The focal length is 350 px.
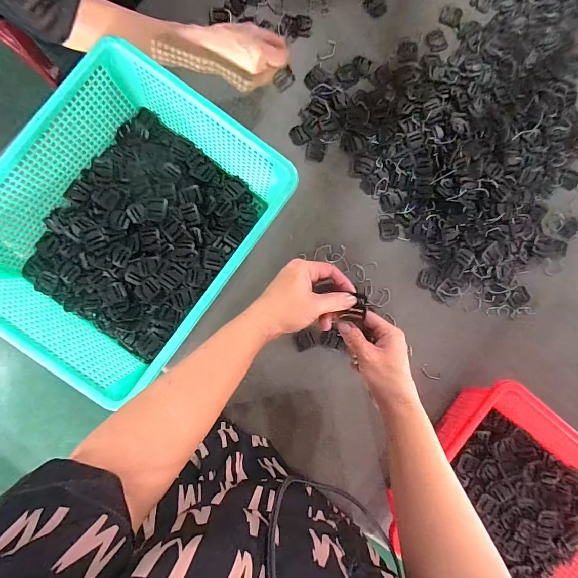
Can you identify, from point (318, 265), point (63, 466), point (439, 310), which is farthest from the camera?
point (439, 310)

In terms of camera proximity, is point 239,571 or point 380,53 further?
point 380,53

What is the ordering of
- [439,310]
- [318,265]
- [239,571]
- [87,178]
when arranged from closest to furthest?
[239,571], [318,265], [87,178], [439,310]

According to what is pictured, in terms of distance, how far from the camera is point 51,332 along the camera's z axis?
0.469 meters

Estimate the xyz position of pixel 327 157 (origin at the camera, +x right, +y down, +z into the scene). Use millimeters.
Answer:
(64, -217, 588)

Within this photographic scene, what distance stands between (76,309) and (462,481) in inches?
25.64

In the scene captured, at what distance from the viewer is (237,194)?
1.827 ft

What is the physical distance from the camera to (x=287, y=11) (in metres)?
0.602

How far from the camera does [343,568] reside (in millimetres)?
237

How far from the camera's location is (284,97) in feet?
1.949

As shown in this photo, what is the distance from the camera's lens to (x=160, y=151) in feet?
1.807

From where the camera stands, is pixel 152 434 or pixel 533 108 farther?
pixel 533 108

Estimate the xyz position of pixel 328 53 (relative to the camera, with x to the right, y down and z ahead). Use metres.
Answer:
(0.067, -0.395, 0.603)

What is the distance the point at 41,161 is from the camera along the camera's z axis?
473mm

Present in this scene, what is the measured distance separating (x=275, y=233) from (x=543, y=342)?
1.616 ft

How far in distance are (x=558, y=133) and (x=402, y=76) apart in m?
0.285

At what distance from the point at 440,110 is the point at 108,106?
50.8 cm

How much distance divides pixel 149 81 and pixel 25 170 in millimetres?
199

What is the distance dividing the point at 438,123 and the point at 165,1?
573 millimetres

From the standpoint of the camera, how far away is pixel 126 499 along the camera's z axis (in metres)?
0.273

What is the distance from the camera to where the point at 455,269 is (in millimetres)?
580

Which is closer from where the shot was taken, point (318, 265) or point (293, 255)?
point (318, 265)

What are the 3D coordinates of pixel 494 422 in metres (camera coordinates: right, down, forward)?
(0.330, 0.215, 0.560)
